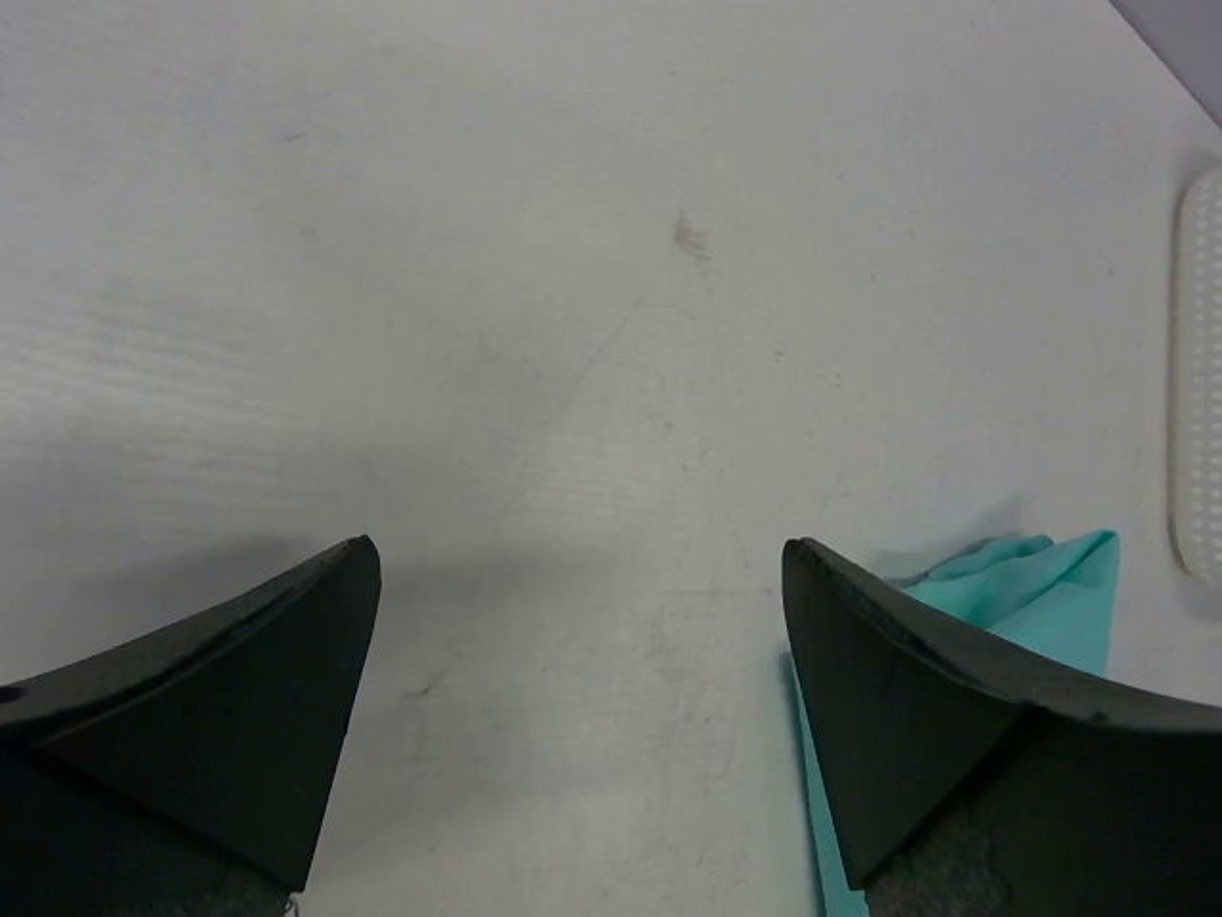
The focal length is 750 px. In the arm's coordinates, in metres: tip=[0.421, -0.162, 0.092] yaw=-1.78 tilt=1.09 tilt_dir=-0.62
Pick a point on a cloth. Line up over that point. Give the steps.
Cloth: pixel (1041, 593)
Spot straight below the gripper: (431, 541)
Gap right in the image ≈ 0.270 m
Gap up in the image ≈ -0.025 m
Image right, in the arm's axes = (cos(yaw), sin(yaw)) = (cos(-1.78), sin(-1.78)) = (-0.208, -0.978)
Image up, in the arm's axes = (-sin(yaw), cos(yaw)) = (0.978, -0.208)
Move = gap right × image right + gap up × image up = 0.270 × (-0.208, -0.978) + (-0.025) × (0.978, -0.208) = (-0.081, -0.259) m
New position = tip + move = (0.421, -0.162) + (-0.081, -0.259) = (0.340, -0.421) m
Length of the move = √((-0.081)² + (-0.259)²) = 0.271 m
Lined up before moving (within 0.02 m)? 0.271 ≥ 0.02, so no
